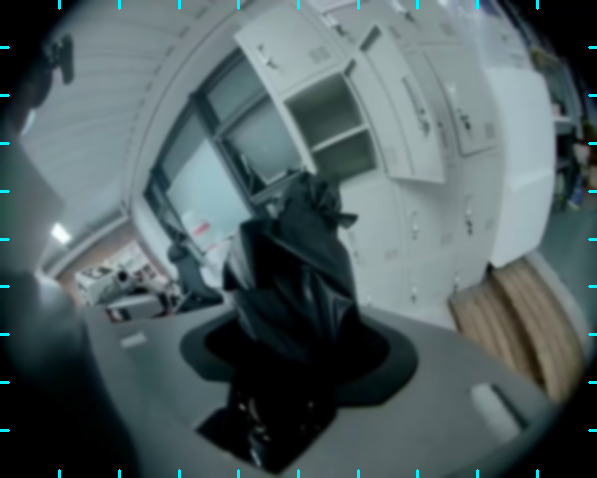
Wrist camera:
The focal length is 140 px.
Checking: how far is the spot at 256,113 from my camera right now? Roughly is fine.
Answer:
approximately 45 in
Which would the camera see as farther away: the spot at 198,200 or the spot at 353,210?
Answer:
the spot at 198,200
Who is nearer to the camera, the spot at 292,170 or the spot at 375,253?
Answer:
the spot at 375,253
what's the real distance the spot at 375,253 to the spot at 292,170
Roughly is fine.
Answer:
approximately 46 in
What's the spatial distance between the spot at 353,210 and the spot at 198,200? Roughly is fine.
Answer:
approximately 89 in
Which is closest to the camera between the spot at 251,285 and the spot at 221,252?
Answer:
the spot at 251,285
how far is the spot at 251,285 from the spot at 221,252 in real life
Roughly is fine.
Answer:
approximately 57 in
